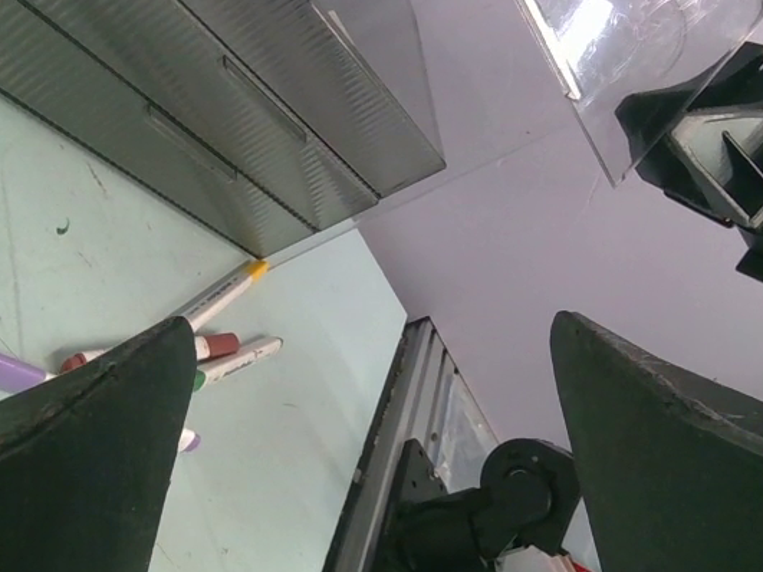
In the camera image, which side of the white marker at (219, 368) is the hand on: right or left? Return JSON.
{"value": "right"}

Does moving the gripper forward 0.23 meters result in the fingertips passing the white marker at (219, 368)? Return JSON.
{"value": true}

